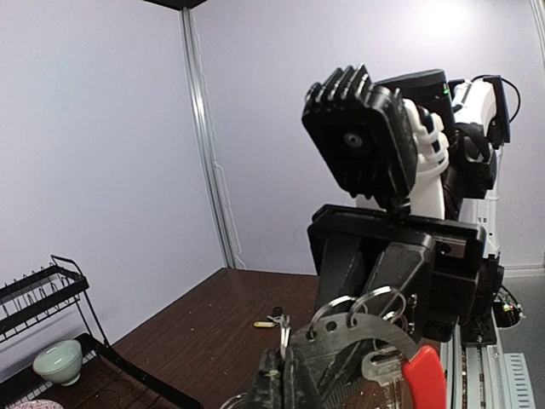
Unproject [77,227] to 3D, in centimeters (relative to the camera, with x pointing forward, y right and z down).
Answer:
(54.7, -46.8, 3.4)

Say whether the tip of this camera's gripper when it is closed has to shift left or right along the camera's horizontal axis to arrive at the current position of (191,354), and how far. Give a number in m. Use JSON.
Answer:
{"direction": "left", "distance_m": 0.190}

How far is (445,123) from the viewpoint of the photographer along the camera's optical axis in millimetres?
165

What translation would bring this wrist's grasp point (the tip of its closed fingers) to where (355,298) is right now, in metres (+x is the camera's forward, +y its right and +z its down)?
(0.024, 0.031, -0.015)

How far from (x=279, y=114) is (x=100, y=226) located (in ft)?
1.857

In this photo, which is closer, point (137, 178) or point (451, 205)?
point (451, 205)

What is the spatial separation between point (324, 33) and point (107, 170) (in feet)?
2.177

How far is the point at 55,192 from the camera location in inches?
19.74

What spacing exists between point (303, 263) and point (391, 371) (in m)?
0.794

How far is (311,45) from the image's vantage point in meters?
0.680

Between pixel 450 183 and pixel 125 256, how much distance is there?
0.721m

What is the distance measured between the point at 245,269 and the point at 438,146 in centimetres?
95.8

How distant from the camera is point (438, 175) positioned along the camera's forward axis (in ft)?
0.397

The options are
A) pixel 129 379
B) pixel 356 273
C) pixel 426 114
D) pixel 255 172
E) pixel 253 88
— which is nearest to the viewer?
pixel 426 114

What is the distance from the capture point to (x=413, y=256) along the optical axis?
0.115m

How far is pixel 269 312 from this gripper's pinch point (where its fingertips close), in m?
0.600

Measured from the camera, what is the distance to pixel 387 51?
597 millimetres

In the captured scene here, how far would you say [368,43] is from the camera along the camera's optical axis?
61.0cm

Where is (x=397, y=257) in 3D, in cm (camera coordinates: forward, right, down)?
(11.9, 5.1, 2.0)

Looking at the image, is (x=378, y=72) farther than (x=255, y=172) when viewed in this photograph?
No

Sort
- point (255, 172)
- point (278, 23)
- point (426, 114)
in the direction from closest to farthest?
1. point (426, 114)
2. point (278, 23)
3. point (255, 172)

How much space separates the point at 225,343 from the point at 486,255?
0.542 m

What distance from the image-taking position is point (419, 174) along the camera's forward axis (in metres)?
0.122

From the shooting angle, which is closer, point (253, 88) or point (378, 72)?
point (378, 72)

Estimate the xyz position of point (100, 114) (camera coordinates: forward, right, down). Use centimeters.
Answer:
(60.0, -45.7, -25.0)

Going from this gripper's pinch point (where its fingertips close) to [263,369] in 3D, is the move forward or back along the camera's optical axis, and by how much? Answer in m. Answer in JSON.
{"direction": "back", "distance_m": 0.018}

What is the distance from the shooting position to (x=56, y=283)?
466 millimetres
